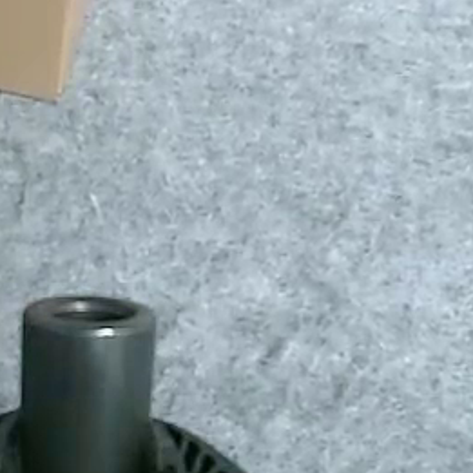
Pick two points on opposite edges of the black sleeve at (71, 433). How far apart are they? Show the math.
Actual size ≈ 1.8 cm
Opposite edges: (20, 433), (151, 433)
Size in the image = 151 - 20 = 131 px
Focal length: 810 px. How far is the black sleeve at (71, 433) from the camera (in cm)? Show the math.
Depth = focal length * actual size / size in the image = 810 * 1.8 / 131 = 11.1 cm
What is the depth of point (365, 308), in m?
0.224
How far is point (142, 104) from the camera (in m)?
0.259
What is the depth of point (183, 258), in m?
0.225
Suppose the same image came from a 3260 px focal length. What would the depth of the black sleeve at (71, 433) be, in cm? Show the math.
Depth = focal length * actual size / size in the image = 3260 * 1.8 / 131 = 44.8 cm
